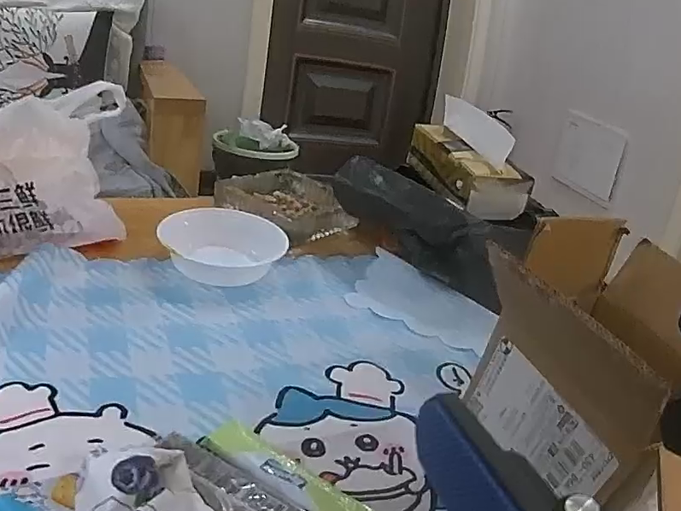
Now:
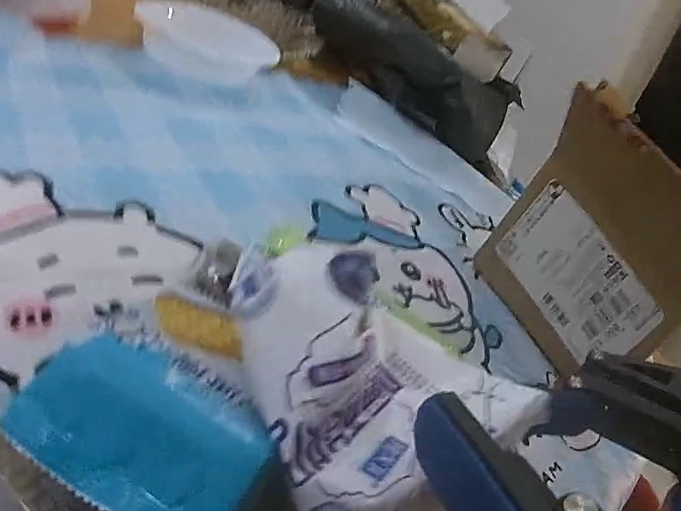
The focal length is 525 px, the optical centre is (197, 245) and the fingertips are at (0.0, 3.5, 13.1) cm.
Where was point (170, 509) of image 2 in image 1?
out of view
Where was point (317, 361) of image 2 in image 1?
out of view
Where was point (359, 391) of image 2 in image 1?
out of view
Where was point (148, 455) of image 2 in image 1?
out of view
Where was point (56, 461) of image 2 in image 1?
out of view
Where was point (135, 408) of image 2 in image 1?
out of view
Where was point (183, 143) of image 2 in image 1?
[178, 349]
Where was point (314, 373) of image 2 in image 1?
out of view
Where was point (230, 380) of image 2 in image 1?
out of view
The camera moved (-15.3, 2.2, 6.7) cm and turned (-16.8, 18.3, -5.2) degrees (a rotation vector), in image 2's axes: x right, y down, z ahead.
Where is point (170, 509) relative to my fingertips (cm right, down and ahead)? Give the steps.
Same point in image 1: out of view, so can't triangulate
Estimated depth ≈ 12.6 cm
Right of the camera ≈ -0.7 cm
Down from the camera ≈ 7.0 cm
From the fingertips = (right, down, depth) − fingertips = (-0.7, 7.0, 12.6) − (0.0, 3.5, 13.1) = (-0.7, 3.5, -0.5) cm
Would closing now pinch that exact spot? no
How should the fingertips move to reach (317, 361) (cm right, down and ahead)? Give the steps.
Same point in image 1: out of view, so can't triangulate
Estimated depth ≈ 13.7 cm
Right of the camera ≈ 3.2 cm
Down from the camera ≈ 3.2 cm
From the fingertips = (right, down, depth) − fingertips = (3.2, 3.2, 13.7) − (0.0, 3.5, 13.1) = (3.2, -0.3, 0.6) cm
Would closing now pinch that exact spot? maybe
